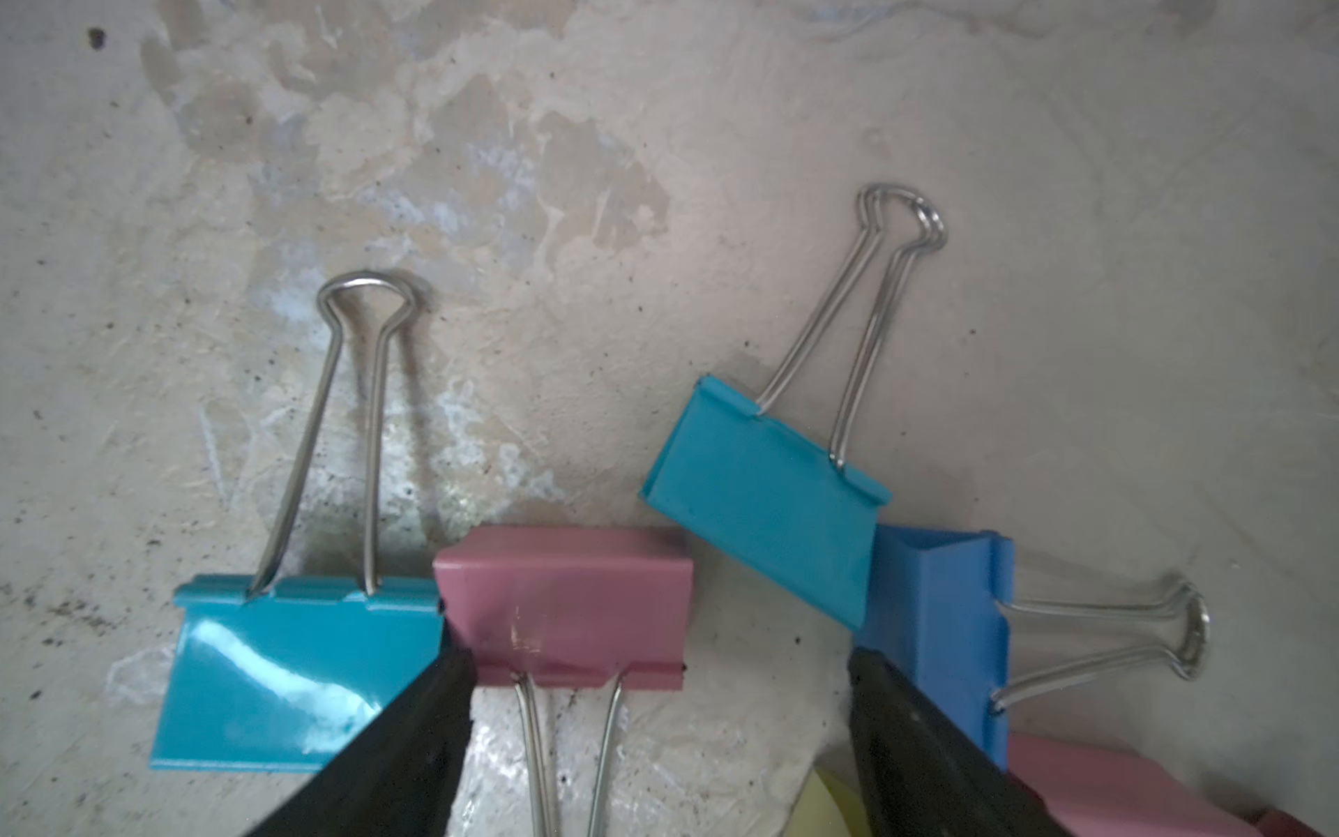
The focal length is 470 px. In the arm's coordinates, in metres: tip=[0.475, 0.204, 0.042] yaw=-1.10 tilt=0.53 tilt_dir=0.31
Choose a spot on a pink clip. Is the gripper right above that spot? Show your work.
Pink clip: at (566, 601)
Spot straight below the gripper: (661, 665)
Error right in the image ≈ -0.020 m
Error up in the image ≈ 0.015 m
Image right, in the arm's axes = (cos(yaw), sin(yaw)) = (cos(-1.10), sin(-1.10)) = (0.454, -0.891)
Image up, in the arm's axes = (-sin(yaw), cos(yaw)) = (0.891, 0.454)
Move = error right · image right + error up · image up = -0.020 · (0.454, -0.891) + 0.015 · (0.891, 0.454) = (0.004, 0.025) m
New position = tip + move = (0.475, 0.204) + (0.004, 0.025) = (0.479, 0.229) m
Distance to move = √(0.004² + 0.025²) = 0.025 m
Lined up (within 0.02 m)? 0.025 ≥ 0.02, so no
